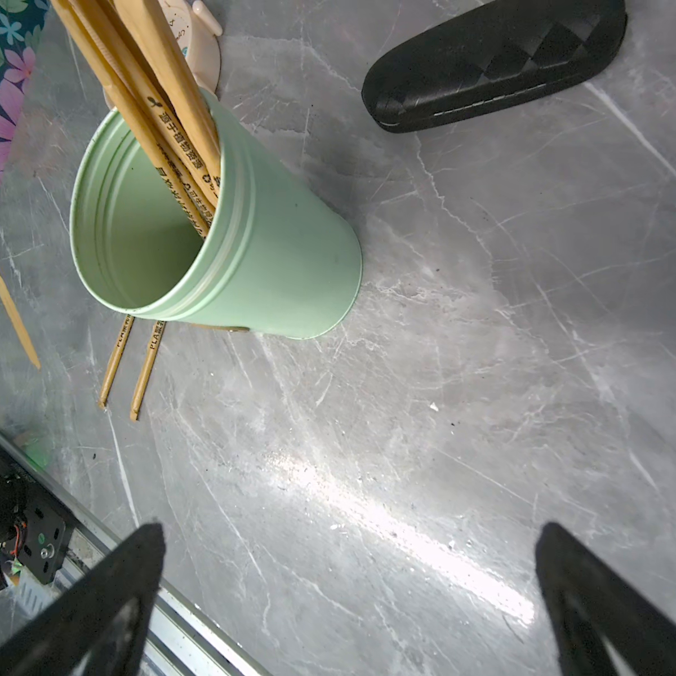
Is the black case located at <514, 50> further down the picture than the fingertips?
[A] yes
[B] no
B
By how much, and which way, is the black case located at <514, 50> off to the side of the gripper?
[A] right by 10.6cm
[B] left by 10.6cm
A
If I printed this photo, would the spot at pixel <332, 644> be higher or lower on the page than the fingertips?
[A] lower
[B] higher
A
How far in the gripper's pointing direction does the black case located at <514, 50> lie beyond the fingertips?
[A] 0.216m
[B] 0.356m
A
